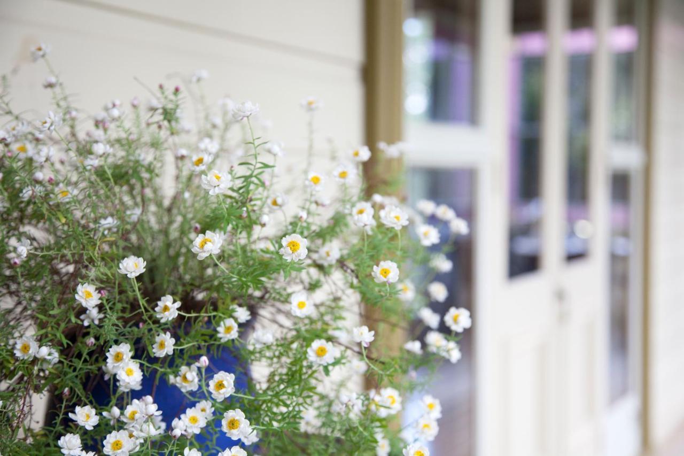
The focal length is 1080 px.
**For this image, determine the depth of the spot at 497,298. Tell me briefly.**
2.5 m.

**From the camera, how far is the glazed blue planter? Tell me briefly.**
It's roughly 1.4 m from the lens.

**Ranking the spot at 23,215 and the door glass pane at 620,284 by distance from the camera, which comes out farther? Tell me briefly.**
The door glass pane at 620,284, it's more distant.

